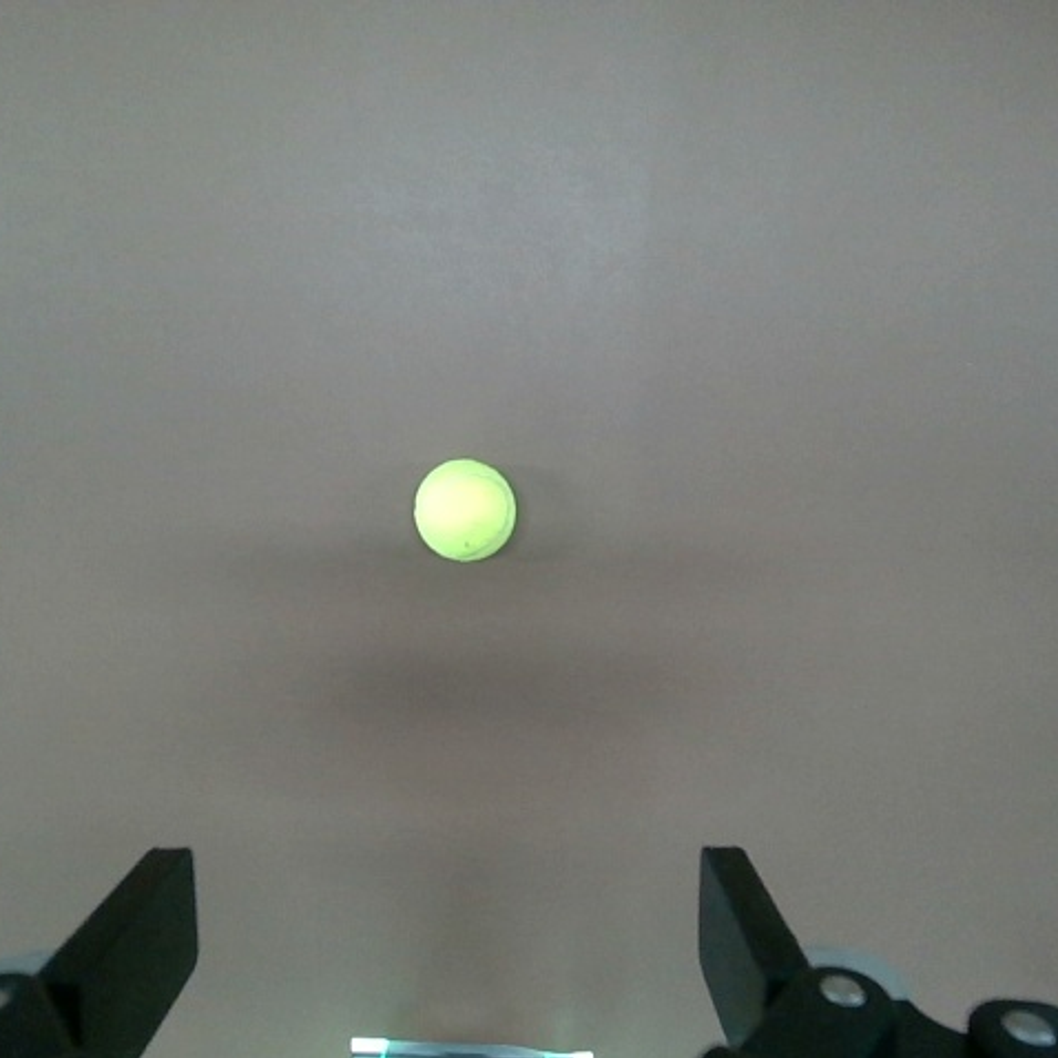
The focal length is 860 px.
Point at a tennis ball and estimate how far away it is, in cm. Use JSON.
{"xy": [465, 507], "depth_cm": 54.2}
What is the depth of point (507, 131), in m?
0.541
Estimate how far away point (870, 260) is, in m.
0.556
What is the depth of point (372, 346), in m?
0.570
